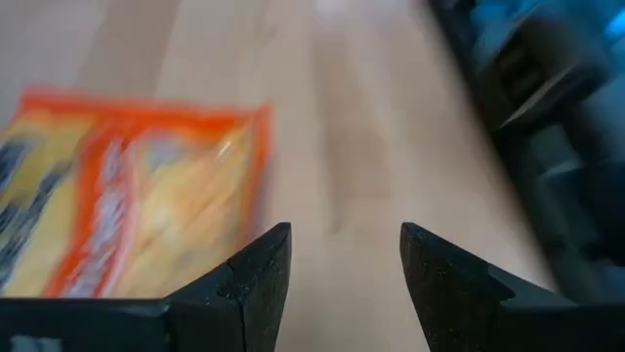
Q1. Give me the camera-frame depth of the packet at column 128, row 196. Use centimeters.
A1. approx. 15.5 centimetres

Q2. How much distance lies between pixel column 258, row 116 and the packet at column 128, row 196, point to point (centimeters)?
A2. approx. 8.2 centimetres

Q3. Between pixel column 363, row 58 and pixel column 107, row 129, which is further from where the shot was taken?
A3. pixel column 363, row 58

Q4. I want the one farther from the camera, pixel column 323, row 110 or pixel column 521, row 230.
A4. pixel column 323, row 110

